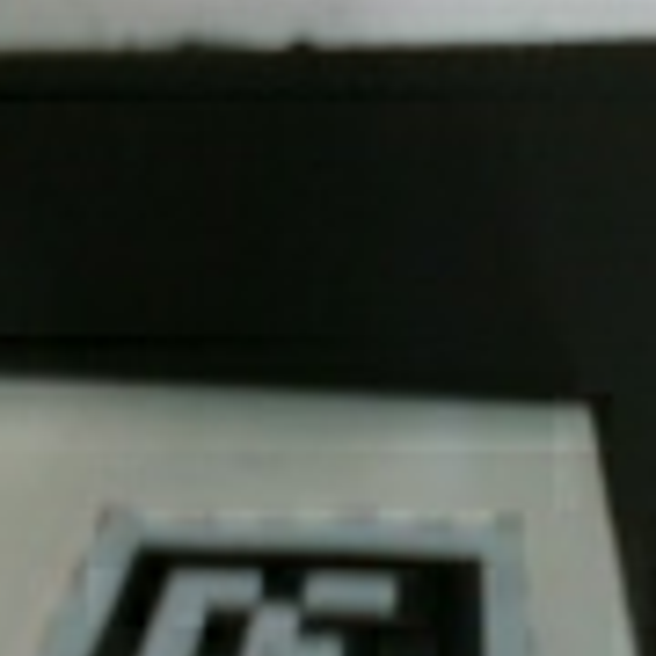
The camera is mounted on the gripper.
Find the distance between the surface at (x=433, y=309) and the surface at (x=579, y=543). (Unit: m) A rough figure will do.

0.02 m

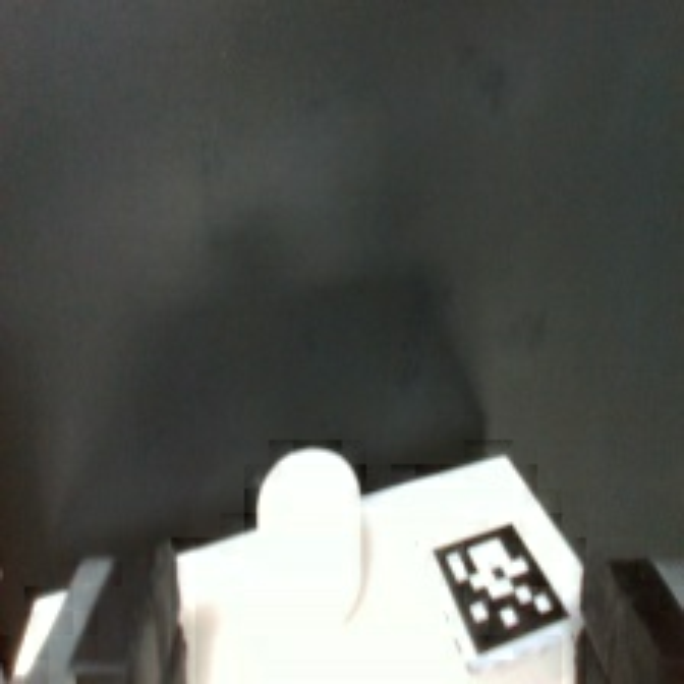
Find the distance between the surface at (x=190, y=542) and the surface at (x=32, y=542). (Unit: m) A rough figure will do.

0.03 m

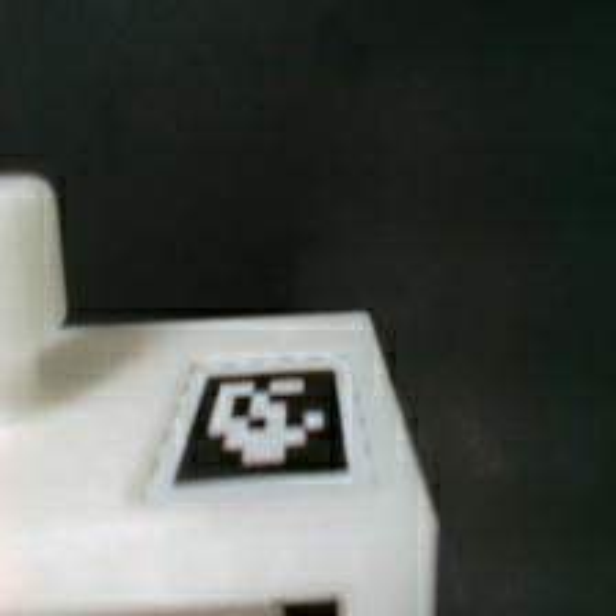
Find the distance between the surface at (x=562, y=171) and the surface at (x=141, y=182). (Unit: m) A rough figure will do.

0.12 m

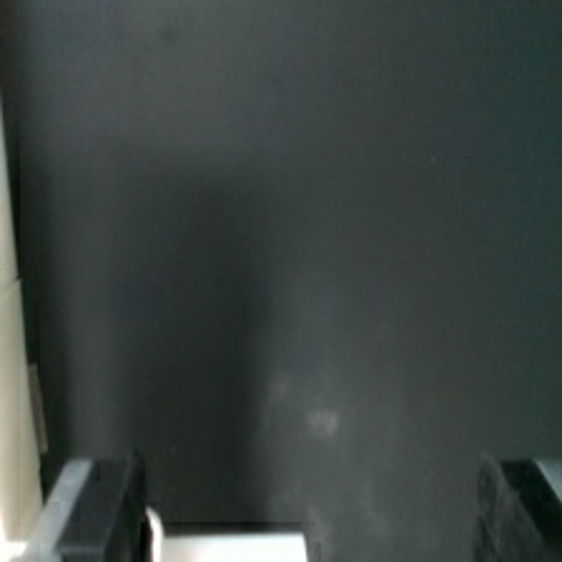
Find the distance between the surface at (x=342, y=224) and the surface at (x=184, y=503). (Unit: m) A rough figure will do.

0.11 m

